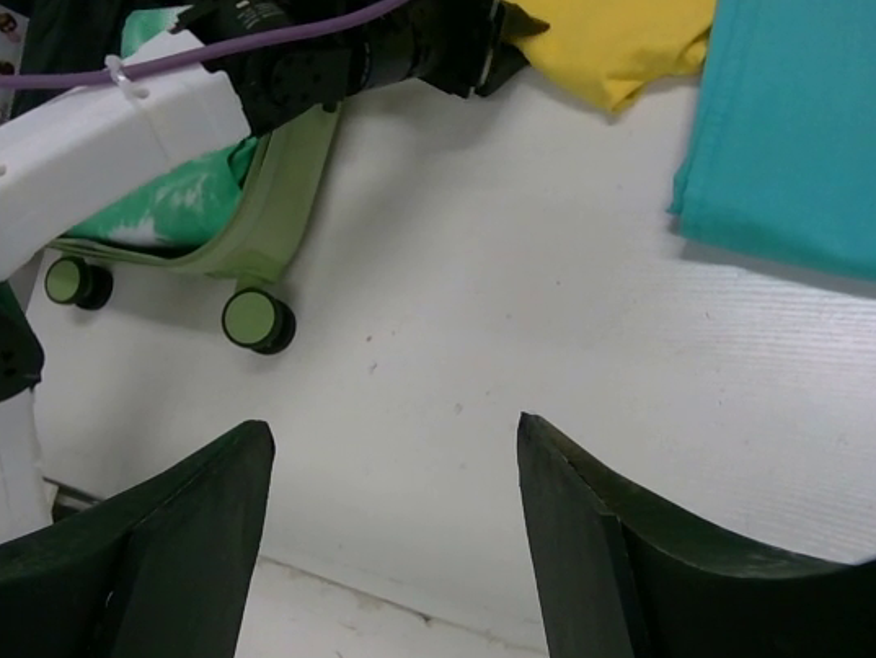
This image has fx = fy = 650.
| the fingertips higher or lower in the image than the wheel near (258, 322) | Lower. |
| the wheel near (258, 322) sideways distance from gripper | Left 132 mm. |
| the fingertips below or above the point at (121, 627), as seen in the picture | Above. |
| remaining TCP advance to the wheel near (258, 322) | 301 mm. |
